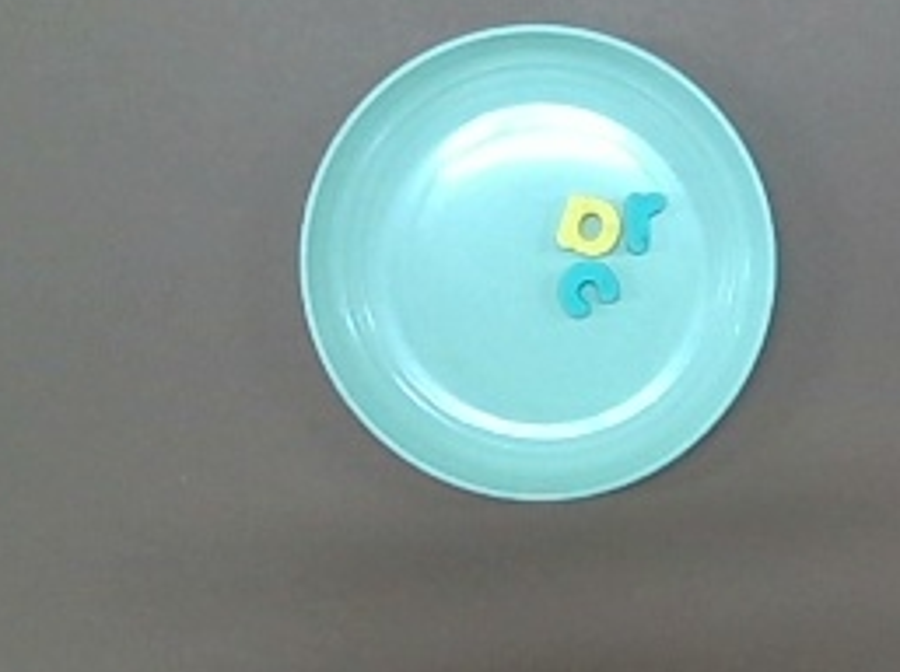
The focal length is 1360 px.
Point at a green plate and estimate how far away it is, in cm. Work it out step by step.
Location: (537, 232)
Edge pixels: (302, 262), (775, 262)
Size in pixels = 775 − 302 = 473 px
Real size ≈ 19.7 cm
Distance = focal length × real size ÷ size in pixels = 1360 × 19.7 ÷ 473 = 56.6 cm
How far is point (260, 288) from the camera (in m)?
0.592
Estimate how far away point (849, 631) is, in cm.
61.0
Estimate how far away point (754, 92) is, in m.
0.584
